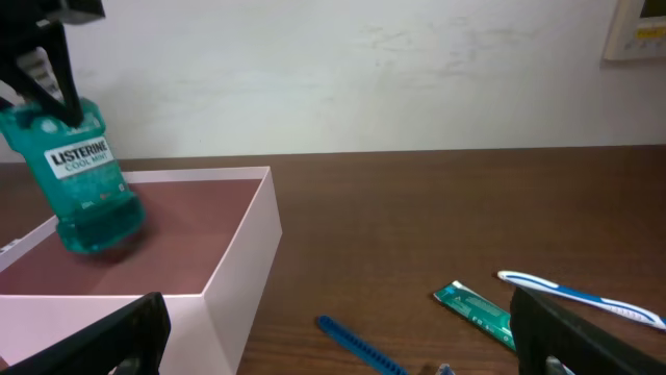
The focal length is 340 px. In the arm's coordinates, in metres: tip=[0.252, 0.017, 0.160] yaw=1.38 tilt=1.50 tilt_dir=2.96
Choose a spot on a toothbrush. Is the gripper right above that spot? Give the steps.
Toothbrush: pixel (630, 311)
Spot straight below the gripper: below the image
Offset right in the image ≈ 0.235 m
Offset up in the image ≈ 0.128 m
Image right, in the arm's axes = (cos(yaw), sin(yaw)) = (cos(1.38), sin(1.38)) = (0.190, 0.982)
Image up, in the arm's axes = (-sin(yaw), cos(yaw)) = (-0.982, 0.190)
Move = offset right * image right + offset up * image up = 0.235 * (0.190, 0.982) + 0.128 * (-0.982, 0.190) = (-0.081, 0.255) m
New position = tip + move = (0.252, 0.017) + (-0.081, 0.255) = (0.171, 0.272) m
Length of the move = sqrt((-0.081)^2 + 0.255^2) = 0.268 m
Lined up (within 0.02 m)? 0.268 >= 0.02, so no
